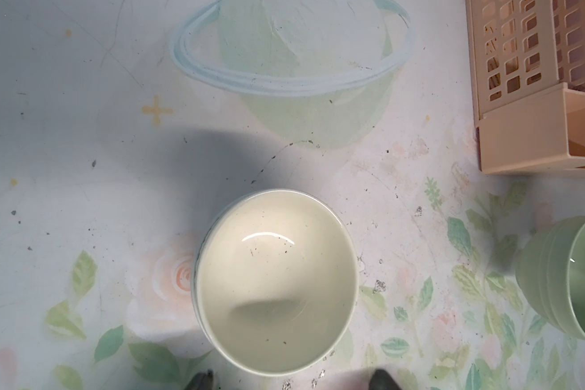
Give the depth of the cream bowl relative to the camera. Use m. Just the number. 0.26
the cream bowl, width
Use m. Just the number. 0.12
